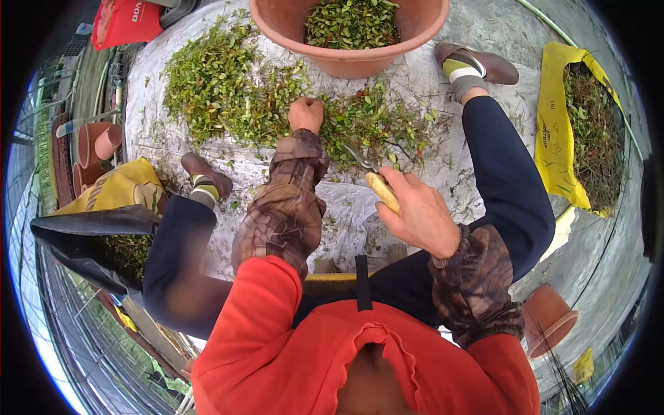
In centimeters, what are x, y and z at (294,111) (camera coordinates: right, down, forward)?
(-7.8, -19.5, 39.0)

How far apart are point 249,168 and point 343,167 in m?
0.273

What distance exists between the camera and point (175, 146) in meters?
0.591

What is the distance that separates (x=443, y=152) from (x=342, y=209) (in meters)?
0.305

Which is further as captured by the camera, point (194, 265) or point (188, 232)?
point (188, 232)

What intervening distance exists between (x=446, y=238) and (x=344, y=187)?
340 mm

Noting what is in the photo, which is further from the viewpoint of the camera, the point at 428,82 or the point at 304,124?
the point at 428,82

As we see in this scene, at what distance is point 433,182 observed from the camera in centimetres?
49.8

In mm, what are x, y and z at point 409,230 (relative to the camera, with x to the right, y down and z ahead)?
(90, 26, 240)

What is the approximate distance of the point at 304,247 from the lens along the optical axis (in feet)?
1.095

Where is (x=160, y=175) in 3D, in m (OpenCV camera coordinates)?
(-0.771, -0.147, 0.710)

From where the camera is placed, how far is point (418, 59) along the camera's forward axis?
1.273 ft

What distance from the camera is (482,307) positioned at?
226 millimetres

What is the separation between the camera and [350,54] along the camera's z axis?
210mm

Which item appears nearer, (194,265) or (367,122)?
(194,265)

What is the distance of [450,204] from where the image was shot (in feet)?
1.670

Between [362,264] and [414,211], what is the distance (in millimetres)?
220

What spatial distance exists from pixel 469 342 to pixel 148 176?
1055mm

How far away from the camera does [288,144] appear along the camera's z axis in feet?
1.115

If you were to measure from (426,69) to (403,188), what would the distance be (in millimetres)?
374

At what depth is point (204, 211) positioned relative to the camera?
47.9 cm
